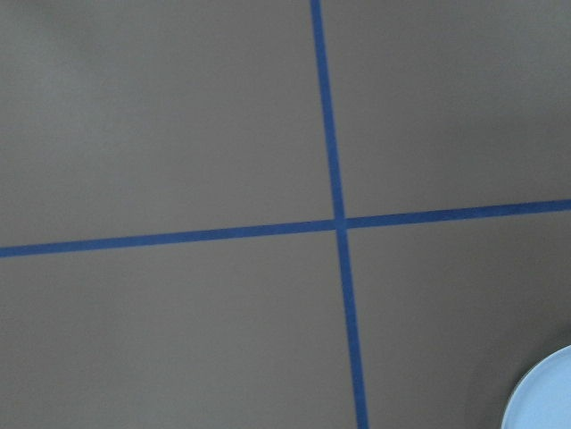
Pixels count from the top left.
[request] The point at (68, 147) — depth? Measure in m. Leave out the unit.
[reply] 0.406
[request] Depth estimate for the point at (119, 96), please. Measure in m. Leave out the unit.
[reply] 0.405
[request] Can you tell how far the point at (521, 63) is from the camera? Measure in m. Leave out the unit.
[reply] 0.369
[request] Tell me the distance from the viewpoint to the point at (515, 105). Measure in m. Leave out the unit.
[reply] 0.366
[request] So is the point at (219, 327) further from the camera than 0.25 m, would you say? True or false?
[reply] True
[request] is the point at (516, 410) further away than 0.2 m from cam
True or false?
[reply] True
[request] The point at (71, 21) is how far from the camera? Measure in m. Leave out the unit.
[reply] 0.418
